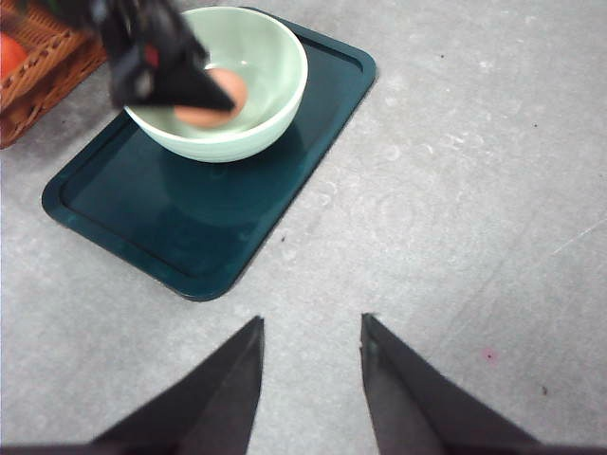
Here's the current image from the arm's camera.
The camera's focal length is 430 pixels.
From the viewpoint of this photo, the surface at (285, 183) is 33.1 centimeters away.
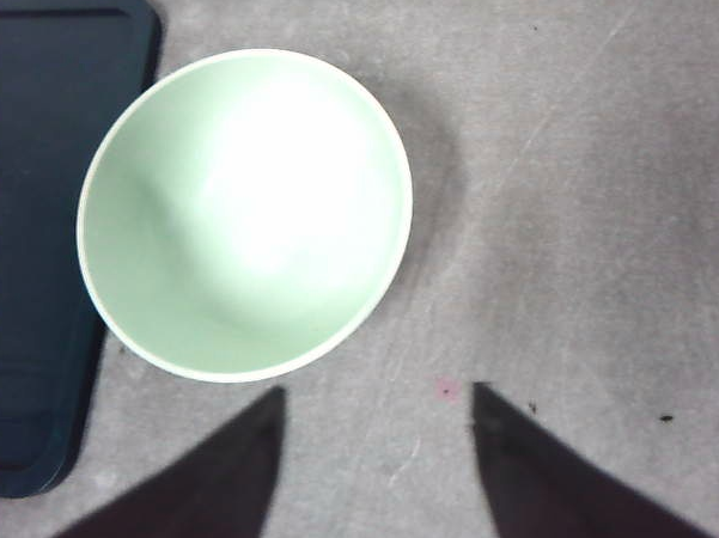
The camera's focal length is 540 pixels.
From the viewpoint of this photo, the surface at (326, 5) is 29.4 centimeters away.
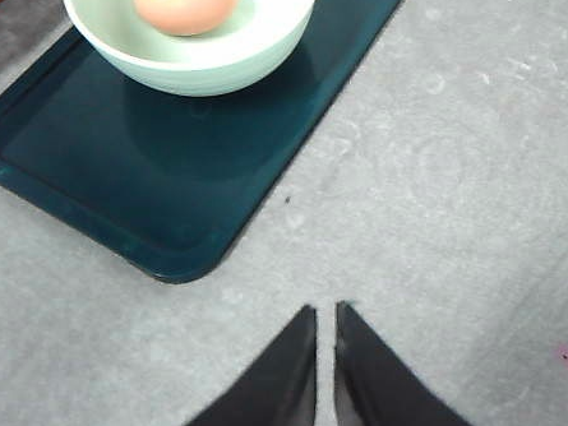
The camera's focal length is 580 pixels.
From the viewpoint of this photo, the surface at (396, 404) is 8.3 centimeters away.
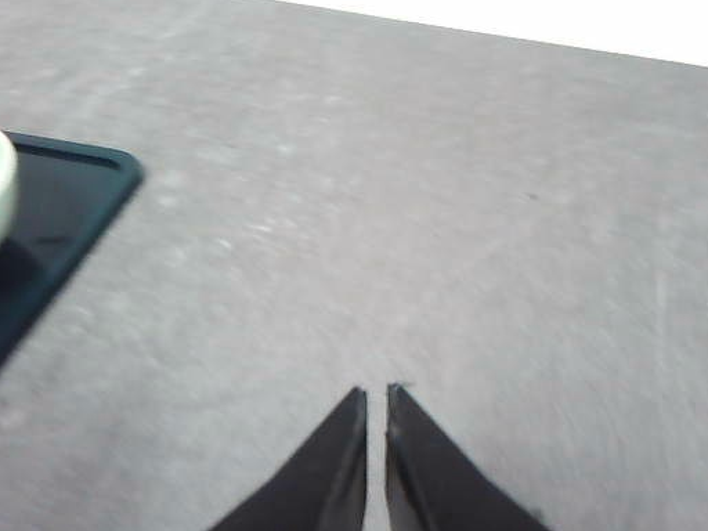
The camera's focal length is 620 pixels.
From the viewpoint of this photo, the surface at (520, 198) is 45.2 centimeters away.
